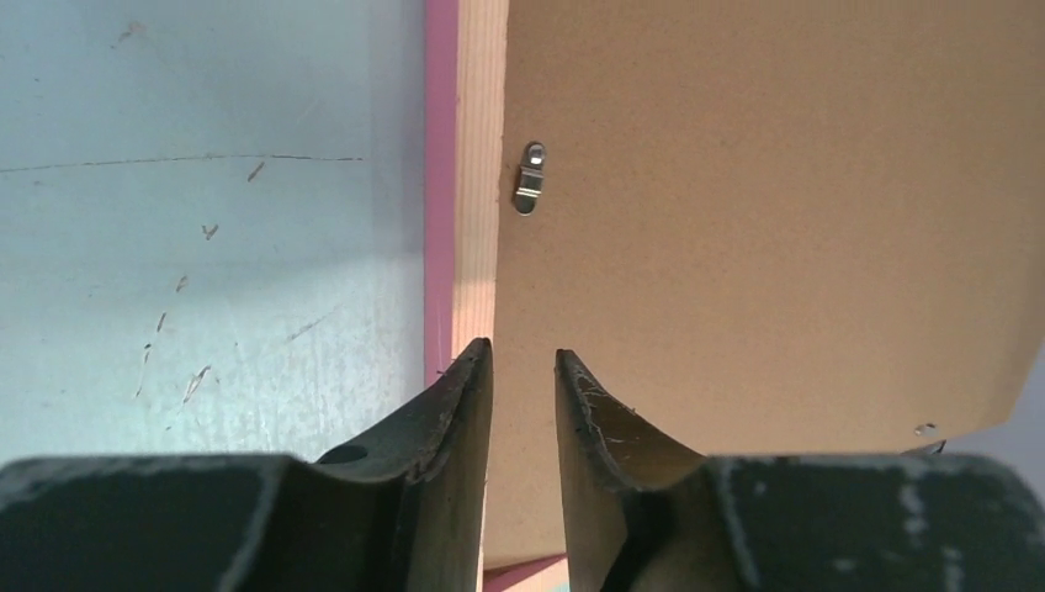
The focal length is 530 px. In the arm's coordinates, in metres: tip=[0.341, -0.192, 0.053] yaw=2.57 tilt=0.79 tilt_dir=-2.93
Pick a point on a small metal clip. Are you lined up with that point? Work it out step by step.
Small metal clip: at (531, 172)
Going straight down, the gripper lands at: (466, 326)
Gap right in the image ≈ 0.034 m
Gap up in the image ≈ 0.045 m
Image right, in the arm's axes = (cos(yaw), sin(yaw)) = (cos(2.57), sin(2.57)) = (-0.841, 0.541)
Image up, in the arm's axes = (-sin(yaw), cos(yaw)) = (-0.541, -0.841)
Move = gap right × image right + gap up × image up = 0.034 × (-0.841, 0.541) + 0.045 × (-0.541, -0.841) = (-0.053, -0.019) m
Target = tip + move = (0.341, -0.192) + (-0.053, -0.019) = (0.288, -0.211) m
Length of the move = √((-0.053)² + (-0.019)²) = 0.056 m
Lined up (within 0.02 m)? 0.056 ≥ 0.02, so no
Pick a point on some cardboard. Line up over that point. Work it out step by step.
Cardboard: at (774, 253)
Going straight down, the gripper lands at: (466, 326)
Gap right in the image ≈ 0.175 m
Gap up in the image ≈ -0.004 m
Image right, in the arm's axes = (cos(yaw), sin(yaw)) = (cos(2.57), sin(2.57)) = (-0.841, 0.541)
Image up, in the arm's axes = (-sin(yaw), cos(yaw)) = (-0.541, -0.841)
Move = gap right × image right + gap up × image up = 0.175 × (-0.841, 0.541) + (-0.004) × (-0.541, -0.841) = (-0.145, 0.098) m
Target = tip + move = (0.341, -0.192) + (-0.145, 0.098) = (0.196, -0.094) m
Length of the move = √((-0.145)² + 0.098²) = 0.175 m
Already lined up (within 0.02 m)? 0.175 ≥ 0.02, so no
